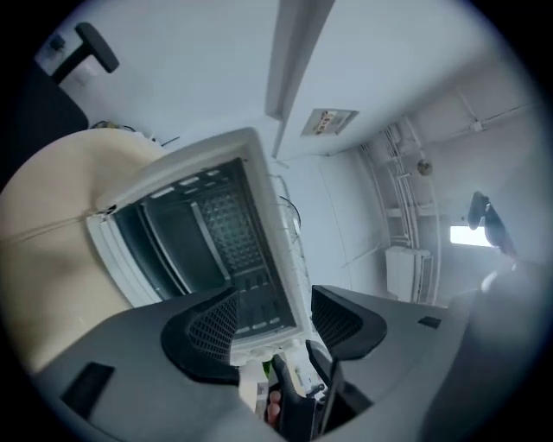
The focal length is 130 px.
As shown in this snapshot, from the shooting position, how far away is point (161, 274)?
0.620ft

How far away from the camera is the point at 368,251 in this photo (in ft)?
6.421

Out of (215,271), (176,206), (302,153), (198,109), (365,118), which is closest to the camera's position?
(176,206)

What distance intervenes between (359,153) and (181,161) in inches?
105.07

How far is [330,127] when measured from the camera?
4.120ft

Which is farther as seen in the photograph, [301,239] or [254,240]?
[301,239]

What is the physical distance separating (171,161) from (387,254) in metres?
2.724

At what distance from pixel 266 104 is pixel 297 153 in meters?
0.846

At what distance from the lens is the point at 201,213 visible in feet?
1.195

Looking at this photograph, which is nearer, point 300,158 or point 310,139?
point 310,139

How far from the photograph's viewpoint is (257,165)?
0.137 metres

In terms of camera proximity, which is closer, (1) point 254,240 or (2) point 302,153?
(1) point 254,240

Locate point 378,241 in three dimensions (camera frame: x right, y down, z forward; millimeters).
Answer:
(1831, 396, 1993)

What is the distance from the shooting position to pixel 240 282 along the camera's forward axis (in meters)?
0.413

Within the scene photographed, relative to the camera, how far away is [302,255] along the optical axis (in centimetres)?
179.9

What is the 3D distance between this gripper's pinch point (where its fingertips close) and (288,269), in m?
0.074

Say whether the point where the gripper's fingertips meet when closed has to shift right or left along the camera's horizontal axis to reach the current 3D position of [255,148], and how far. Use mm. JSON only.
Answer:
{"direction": "left", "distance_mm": 32}

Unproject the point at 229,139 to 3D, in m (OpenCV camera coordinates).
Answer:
(-0.052, -0.086, 0.122)

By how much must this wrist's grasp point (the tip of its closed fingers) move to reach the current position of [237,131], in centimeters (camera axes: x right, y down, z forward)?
(-5.2, -14.9, 1.3)

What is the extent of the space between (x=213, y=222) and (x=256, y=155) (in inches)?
12.81

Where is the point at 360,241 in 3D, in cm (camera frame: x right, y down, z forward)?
(138.8, 36.6, 194.7)

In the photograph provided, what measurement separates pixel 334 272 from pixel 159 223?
2180mm

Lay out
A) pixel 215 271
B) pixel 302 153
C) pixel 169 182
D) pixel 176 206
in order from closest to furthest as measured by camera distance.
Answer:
1. pixel 169 182
2. pixel 176 206
3. pixel 215 271
4. pixel 302 153

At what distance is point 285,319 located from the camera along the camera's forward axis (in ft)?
0.789

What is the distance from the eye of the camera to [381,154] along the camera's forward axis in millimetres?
1630

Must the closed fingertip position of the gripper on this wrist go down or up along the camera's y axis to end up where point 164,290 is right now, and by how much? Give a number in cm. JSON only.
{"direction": "down", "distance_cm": 8.2}

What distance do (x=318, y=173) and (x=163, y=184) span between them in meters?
1.995
